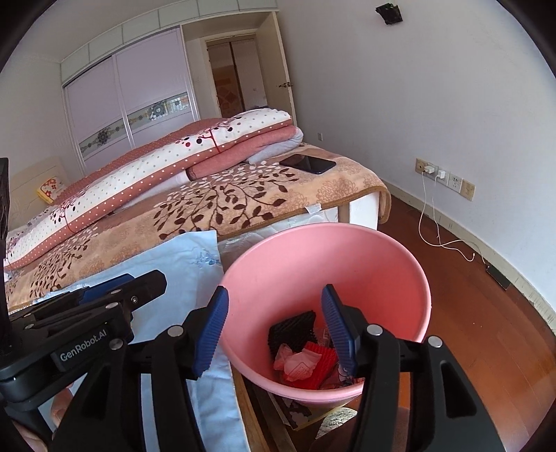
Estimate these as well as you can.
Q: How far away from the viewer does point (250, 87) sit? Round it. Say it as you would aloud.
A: two hundred eighty-eight centimetres
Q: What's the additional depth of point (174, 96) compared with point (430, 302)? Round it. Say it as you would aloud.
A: one hundred seventy-five centimetres
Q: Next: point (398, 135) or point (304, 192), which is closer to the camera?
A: point (304, 192)
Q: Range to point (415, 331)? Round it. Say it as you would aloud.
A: fifteen centimetres
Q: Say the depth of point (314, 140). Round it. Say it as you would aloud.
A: two hundred twenty-three centimetres
